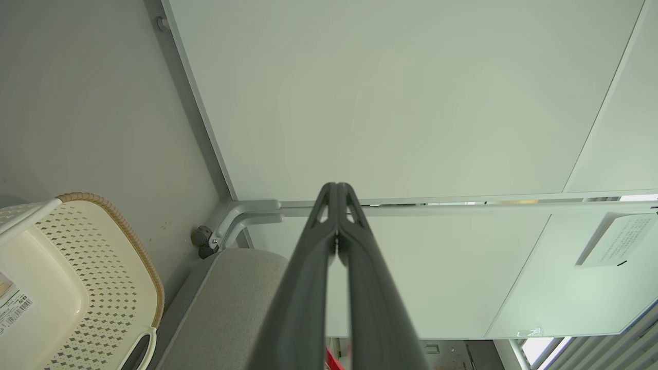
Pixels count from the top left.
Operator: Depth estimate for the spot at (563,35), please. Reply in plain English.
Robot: That's 57.5 centimeters.
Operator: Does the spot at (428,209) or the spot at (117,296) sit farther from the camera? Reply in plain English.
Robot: The spot at (428,209) is deeper.
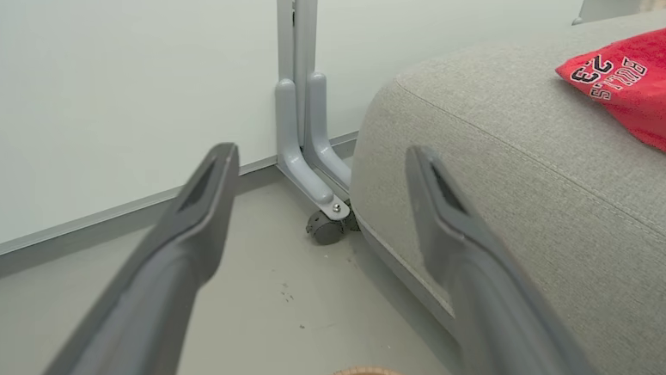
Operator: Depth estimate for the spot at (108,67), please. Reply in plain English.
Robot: That's 56.0 centimeters.
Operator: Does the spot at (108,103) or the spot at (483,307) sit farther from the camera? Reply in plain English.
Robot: The spot at (108,103) is deeper.
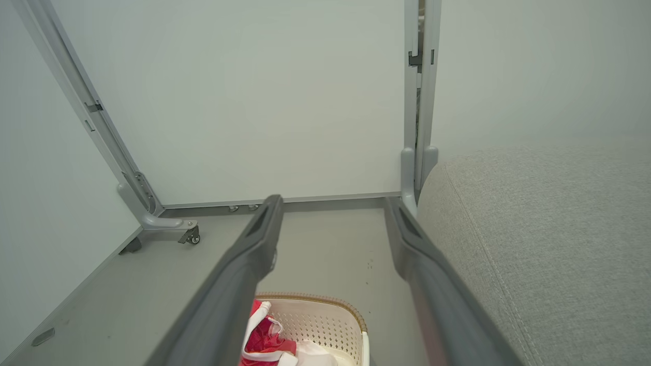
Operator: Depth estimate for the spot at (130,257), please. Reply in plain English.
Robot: That's 90.0 centimeters.
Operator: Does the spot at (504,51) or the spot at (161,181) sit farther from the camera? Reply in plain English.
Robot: The spot at (161,181) is deeper.
